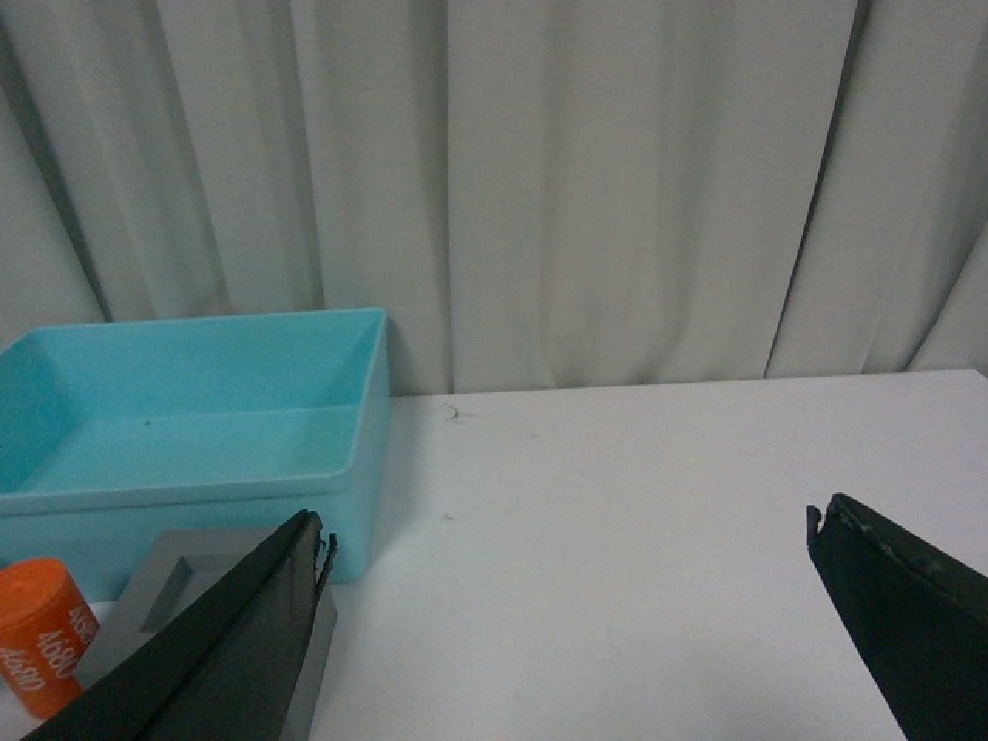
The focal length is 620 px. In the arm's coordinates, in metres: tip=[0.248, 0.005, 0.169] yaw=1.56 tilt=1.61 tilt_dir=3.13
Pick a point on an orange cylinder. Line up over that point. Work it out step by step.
Orange cylinder: at (50, 625)
Spot straight below the gripper: below the picture
Error right in the picture ≈ -0.242 m
Error up in the picture ≈ 0.137 m
Picture right, in the arm's axes = (cos(yaw), sin(yaw)) = (cos(1.56), sin(1.56)) = (0.011, 1.000)
Picture up, in the arm's axes = (-sin(yaw), cos(yaw)) = (-1.000, 0.011)
Move = error right × picture right + error up × picture up = -0.242 × (0.011, 1.000) + 0.137 × (-1.000, 0.011) = (-0.140, -0.240) m
Target = tip + move = (0.248, 0.005) + (-0.140, -0.240) = (0.108, -0.235) m
Distance to move = √((-0.140)² + (-0.240)²) = 0.278 m
Lined up before the move (within 0.02 m)? 0.278 ≥ 0.02, so no
